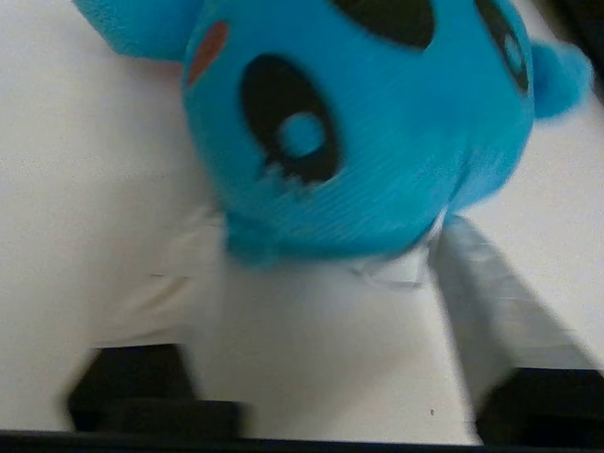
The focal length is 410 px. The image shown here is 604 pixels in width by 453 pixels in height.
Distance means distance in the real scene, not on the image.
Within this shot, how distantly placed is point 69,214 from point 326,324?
0.10m

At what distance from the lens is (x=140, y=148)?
15.9 centimetres

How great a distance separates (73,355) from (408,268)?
4.74 inches

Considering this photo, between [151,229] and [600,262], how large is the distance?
20.6 cm

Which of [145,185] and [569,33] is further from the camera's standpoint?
[569,33]

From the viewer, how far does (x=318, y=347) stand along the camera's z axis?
0.14m

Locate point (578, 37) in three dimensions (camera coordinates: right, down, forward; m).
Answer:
(0.189, -0.129, 0.285)

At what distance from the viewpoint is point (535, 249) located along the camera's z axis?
0.630 feet

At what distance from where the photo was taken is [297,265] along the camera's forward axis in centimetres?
15.3

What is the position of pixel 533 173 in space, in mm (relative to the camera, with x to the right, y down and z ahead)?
(122, -28, 219)

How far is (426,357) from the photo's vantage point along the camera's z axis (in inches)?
5.84

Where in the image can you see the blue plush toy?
(367, 138)

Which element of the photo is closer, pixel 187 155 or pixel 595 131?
pixel 187 155

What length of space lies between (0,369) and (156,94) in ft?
0.39

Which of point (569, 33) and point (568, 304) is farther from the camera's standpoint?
point (569, 33)

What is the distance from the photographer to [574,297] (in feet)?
0.60

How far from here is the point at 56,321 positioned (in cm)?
12.0

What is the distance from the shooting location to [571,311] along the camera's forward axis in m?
0.18
